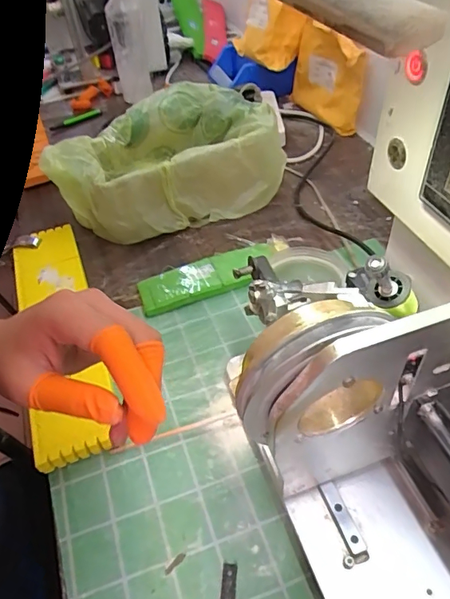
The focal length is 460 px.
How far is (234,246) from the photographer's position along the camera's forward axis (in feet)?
2.116

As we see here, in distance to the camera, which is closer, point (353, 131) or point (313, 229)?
point (313, 229)

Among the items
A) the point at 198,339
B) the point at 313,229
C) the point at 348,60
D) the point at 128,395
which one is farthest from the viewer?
the point at 348,60

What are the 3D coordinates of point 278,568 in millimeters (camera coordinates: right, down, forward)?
(42, 214, 369)

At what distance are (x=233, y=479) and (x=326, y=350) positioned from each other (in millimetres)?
216

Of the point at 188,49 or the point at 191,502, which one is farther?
the point at 188,49

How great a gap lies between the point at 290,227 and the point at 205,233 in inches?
4.86

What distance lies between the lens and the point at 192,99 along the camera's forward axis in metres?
0.727

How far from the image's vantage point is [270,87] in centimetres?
93.9

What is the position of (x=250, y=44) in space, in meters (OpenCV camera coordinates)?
(0.052, -0.529, 0.962)

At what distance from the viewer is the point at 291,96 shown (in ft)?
3.184

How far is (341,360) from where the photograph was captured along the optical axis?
25.7 cm

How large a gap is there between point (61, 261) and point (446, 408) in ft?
1.639

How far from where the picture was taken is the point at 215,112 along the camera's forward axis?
2.316 ft

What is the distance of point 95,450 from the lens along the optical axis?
43.3 cm

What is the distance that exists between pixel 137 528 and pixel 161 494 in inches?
1.32

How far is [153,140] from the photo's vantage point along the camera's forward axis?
708mm

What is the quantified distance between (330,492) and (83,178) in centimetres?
49.9

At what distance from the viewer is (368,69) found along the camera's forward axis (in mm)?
748

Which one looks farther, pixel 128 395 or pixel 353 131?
pixel 353 131

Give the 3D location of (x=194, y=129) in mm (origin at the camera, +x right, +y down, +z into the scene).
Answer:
(-48, -266, 727)

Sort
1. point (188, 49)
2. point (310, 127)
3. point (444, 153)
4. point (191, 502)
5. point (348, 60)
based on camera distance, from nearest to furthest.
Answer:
point (444, 153), point (191, 502), point (348, 60), point (310, 127), point (188, 49)

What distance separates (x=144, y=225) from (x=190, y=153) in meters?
0.117
